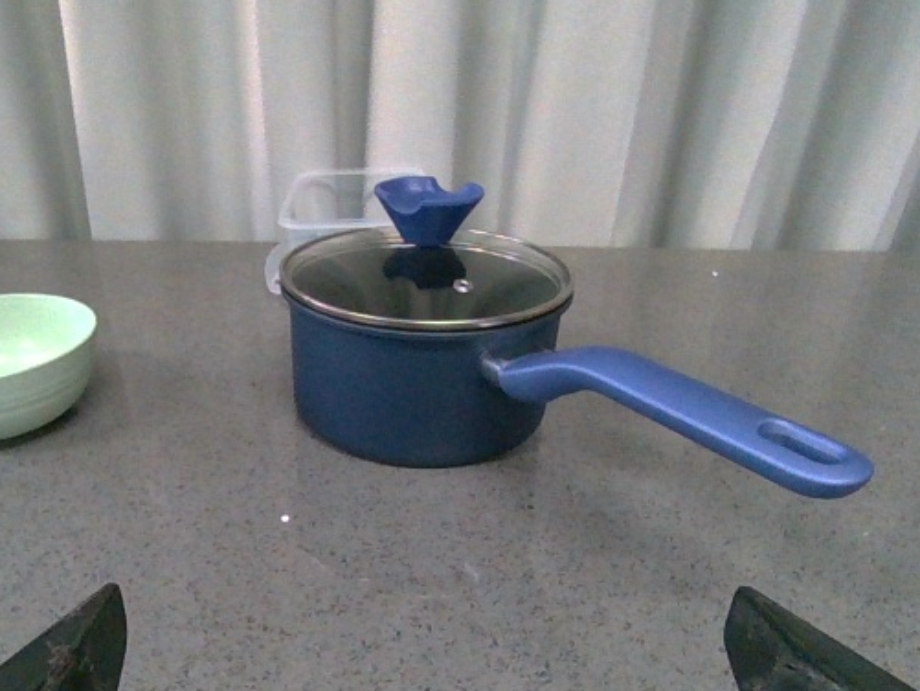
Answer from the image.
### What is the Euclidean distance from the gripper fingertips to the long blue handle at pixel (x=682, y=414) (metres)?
0.215m

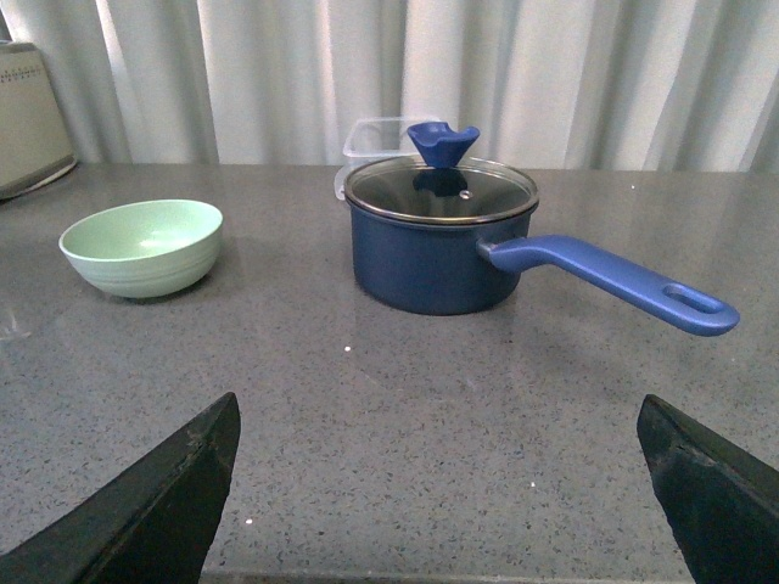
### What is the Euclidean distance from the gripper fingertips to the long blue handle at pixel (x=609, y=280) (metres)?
0.216m

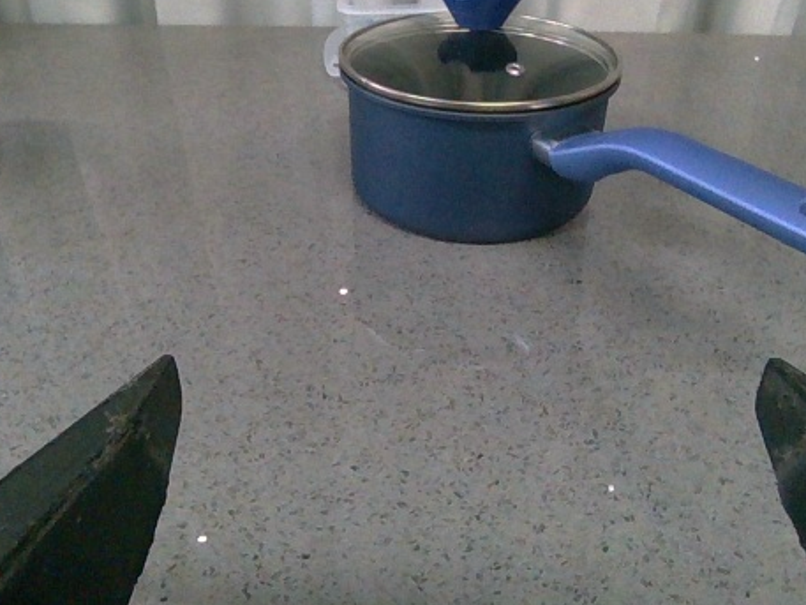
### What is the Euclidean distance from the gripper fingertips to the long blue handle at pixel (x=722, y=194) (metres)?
0.215m

